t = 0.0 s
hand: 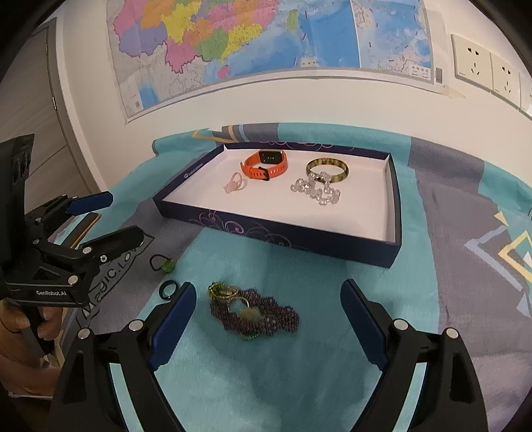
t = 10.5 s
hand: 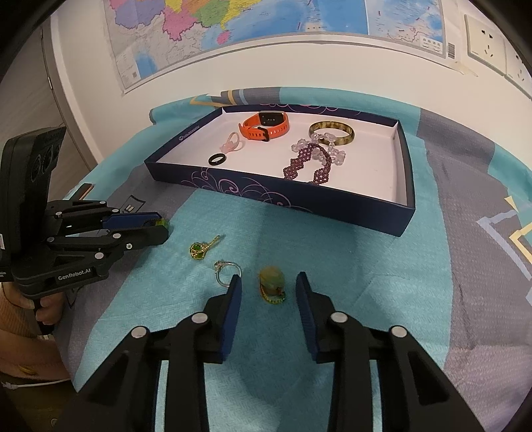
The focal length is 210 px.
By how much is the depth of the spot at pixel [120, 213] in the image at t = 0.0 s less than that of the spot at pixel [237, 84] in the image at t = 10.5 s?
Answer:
0.049 m
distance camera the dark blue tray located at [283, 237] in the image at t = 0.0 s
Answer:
0.185 m
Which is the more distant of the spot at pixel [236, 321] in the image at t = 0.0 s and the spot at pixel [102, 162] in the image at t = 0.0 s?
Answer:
the spot at pixel [102, 162] in the image at t = 0.0 s
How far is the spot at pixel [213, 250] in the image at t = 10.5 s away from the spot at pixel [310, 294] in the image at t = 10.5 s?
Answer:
0.088 m
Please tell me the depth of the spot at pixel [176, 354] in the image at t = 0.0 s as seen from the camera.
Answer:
0.127 m
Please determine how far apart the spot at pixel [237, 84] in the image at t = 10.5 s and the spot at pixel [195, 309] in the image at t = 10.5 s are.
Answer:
0.428 m
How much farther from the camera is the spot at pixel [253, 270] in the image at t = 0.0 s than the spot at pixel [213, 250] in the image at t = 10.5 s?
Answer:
0.025 m
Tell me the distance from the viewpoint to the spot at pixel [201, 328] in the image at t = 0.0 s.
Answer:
0.144 m
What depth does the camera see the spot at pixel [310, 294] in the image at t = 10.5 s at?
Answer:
0.095 m
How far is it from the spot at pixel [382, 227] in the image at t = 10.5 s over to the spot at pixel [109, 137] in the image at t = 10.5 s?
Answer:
1.227 m
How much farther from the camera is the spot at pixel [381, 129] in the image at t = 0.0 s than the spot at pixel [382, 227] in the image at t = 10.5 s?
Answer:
0.156 m
